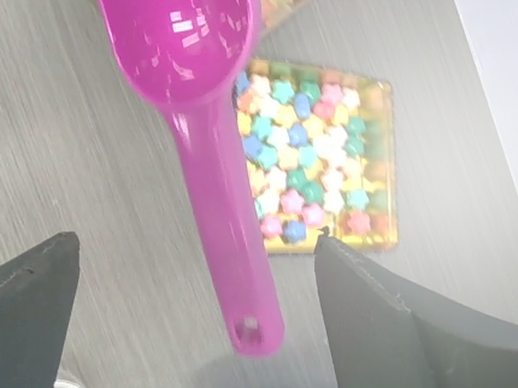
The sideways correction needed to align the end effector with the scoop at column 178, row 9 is 7 mm to the left.
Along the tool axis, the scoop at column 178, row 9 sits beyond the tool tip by 85 mm.
